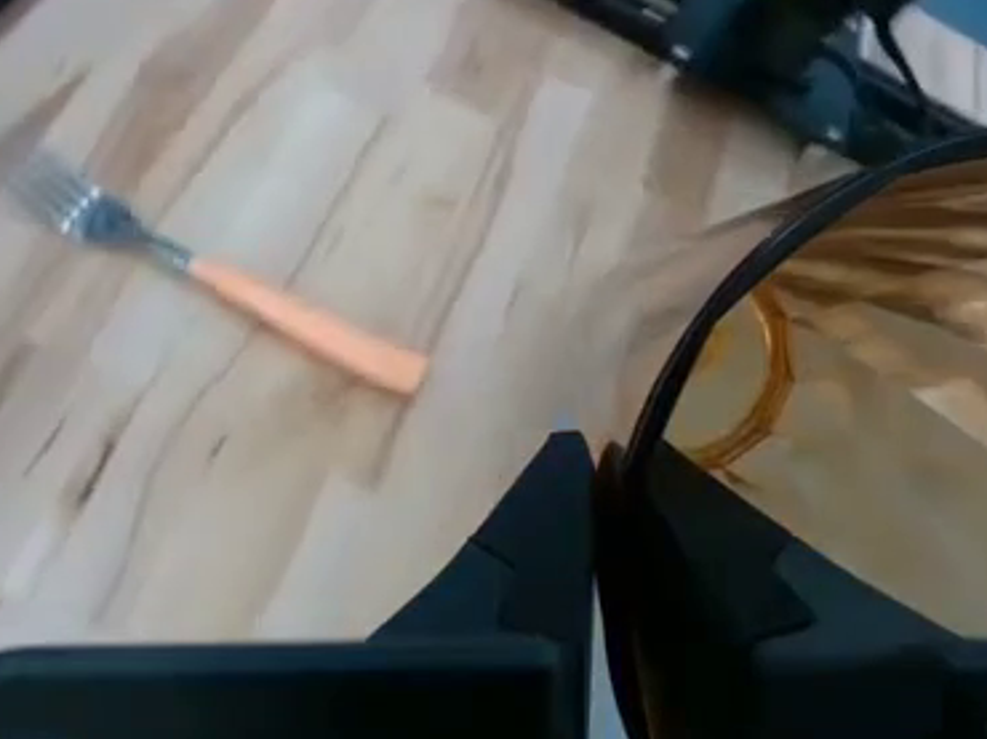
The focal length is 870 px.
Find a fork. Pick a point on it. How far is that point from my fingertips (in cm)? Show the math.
Where the fingertips would meet: at (602, 472), depth ≈ 11.0 cm
Fork: at (209, 278), depth ≈ 37.2 cm
Ahead = object depth - fingertip depth = 37.2 - 11.0 = 26.2 cm
Right of the fingertips ≈ -14.5 cm
Down from the fingertips ≈ -3.7 cm
Straight-line distance = √(ahead² + right² + down²) = √(26.2² + (-14.5)² + (-3.7)²) = 30.2 cm
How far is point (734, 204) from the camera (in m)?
0.508
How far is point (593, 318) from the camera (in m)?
0.438
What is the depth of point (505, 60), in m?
0.497
